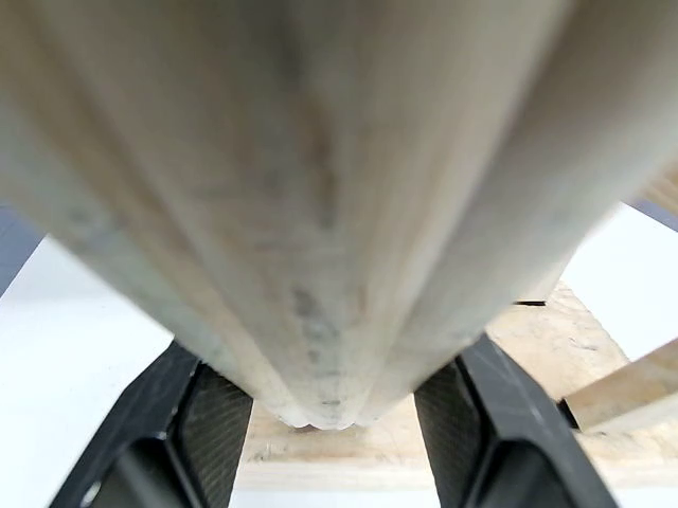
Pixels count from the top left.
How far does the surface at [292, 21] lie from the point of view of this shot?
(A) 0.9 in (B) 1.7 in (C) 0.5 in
A
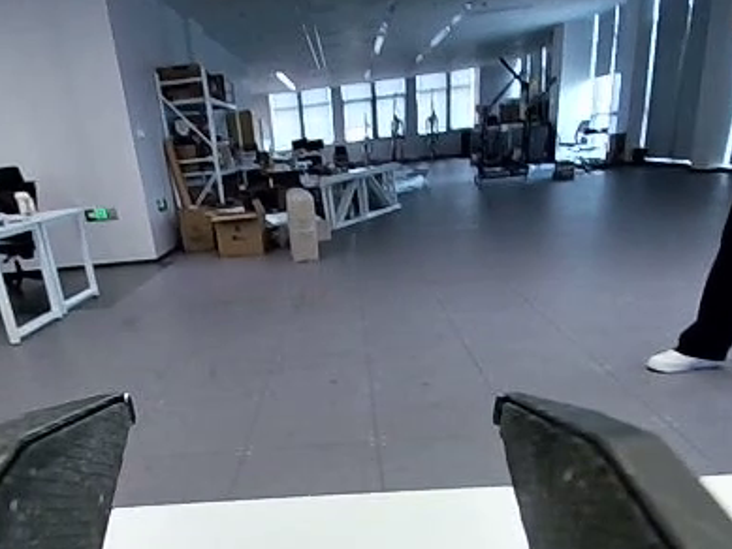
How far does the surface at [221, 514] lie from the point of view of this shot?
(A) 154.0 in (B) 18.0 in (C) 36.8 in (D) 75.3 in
B
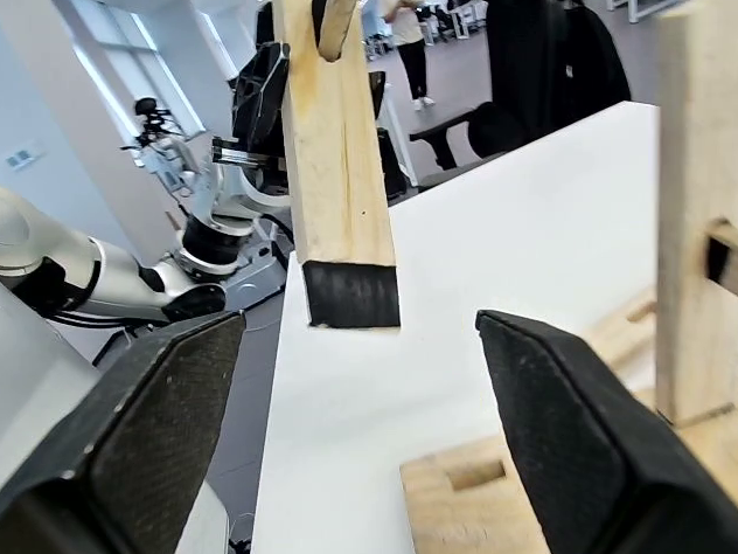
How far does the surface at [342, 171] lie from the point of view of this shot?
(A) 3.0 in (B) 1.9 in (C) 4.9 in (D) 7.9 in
D
